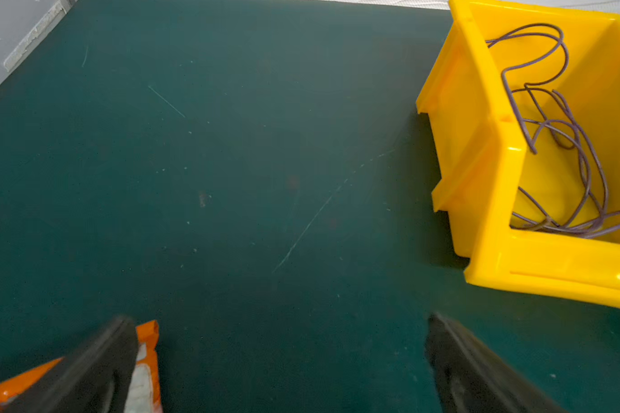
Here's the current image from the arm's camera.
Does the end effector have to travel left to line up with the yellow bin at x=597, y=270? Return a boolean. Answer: false
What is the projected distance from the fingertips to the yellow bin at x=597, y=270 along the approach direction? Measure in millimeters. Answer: 43
